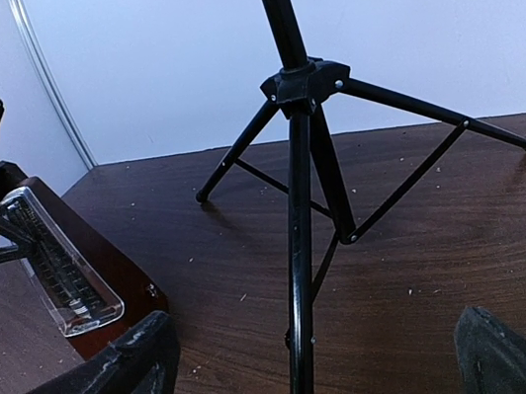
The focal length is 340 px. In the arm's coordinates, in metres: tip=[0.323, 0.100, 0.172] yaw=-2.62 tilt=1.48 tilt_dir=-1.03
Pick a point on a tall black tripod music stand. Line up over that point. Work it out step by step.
Tall black tripod music stand: pixel (306, 80)
Where the gripper would land: below the image
Offset right in the image ≈ 0.004 m
Offset up in the image ≈ 0.161 m
Image right, in the arm's axes = (cos(yaw), sin(yaw)) = (cos(-2.62), sin(-2.62)) = (-0.867, -0.498)
Image up, in the arm's axes = (-sin(yaw), cos(yaw)) = (0.498, -0.867)
Move = offset right * image right + offset up * image up = 0.004 * (-0.867, -0.498) + 0.161 * (0.498, -0.867) = (0.077, -0.142) m
New position = tip + move = (0.323, 0.100) + (0.077, -0.142) = (0.400, -0.042) m
Distance to move = sqrt(0.077^2 + (-0.142)^2) = 0.162 m
Lined up before moving (within 0.02 m)? 0.162 >= 0.02, so no
